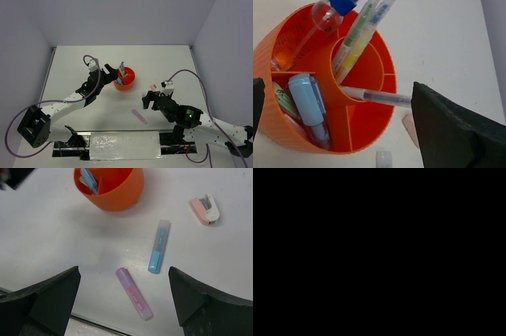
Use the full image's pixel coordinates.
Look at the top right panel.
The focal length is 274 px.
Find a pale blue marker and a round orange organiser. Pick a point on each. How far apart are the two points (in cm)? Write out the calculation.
Pale blue marker: pixel (308, 103), depth ~ 23.7 cm
Round orange organiser: pixel (267, 62), depth ~ 22.3 cm
Difference in the image plane ~ 4.9 cm
Depth difference = 23.7 - 22.3 = 1.4 cm
Straight-line distance = sqrt(difference in the image plane**2 + depth difference**2) = sqrt(4.9**2 + 1.4**2) = 5.1 cm
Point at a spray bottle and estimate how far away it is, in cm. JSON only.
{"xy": [345, 1], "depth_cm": 24.6}
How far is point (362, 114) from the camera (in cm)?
31.7
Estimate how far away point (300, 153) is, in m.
0.315
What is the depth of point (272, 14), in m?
0.341
